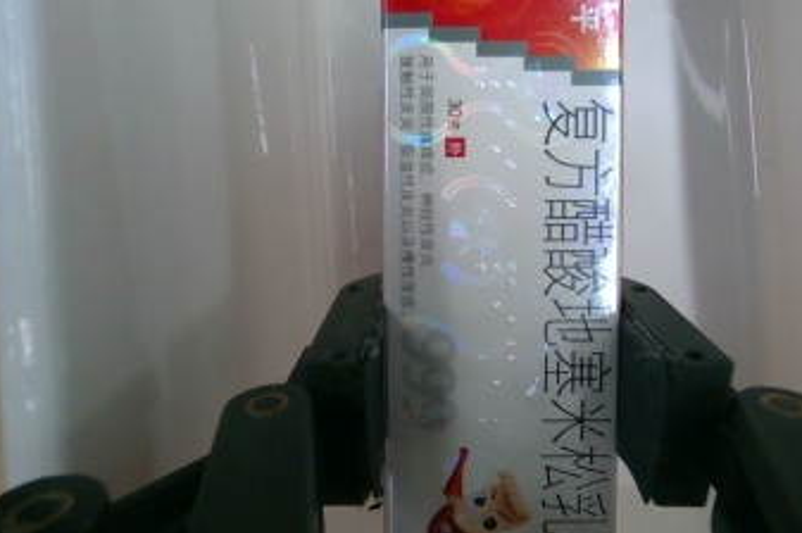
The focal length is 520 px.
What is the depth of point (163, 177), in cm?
18.4
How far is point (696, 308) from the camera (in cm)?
18.7
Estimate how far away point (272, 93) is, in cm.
18.5
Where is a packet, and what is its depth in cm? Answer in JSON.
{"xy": [503, 67], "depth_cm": 8.4}
